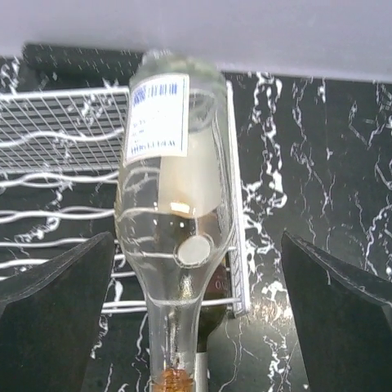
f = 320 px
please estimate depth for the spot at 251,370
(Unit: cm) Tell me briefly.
Close to 33.6 cm.
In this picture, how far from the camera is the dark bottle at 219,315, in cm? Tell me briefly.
Maybe 31.1 cm.
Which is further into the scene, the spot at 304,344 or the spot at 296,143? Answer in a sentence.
The spot at 296,143 lies farther out.
